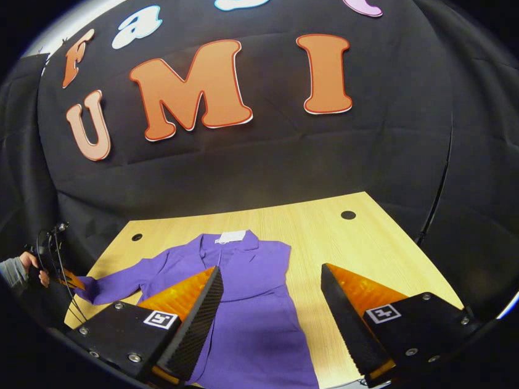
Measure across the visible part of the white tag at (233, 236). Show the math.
Actual size ≈ 9.8 cm
Edge pixels: (216, 239), (246, 234)
Size in the image = √((246 - 216)² + (239 - 234)²) = 30 px
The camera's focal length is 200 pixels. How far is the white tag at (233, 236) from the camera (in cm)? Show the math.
Depth = focal length × actual size / size in the image = 200 × 9.8 / 30 = 65.3 cm
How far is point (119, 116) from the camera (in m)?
0.490
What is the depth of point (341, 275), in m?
0.120
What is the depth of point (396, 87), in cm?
46.4
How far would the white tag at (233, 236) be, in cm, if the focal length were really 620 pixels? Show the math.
Depth = focal length × actual size / size in the image = 620 × 9.8 / 30 = 202.5 cm
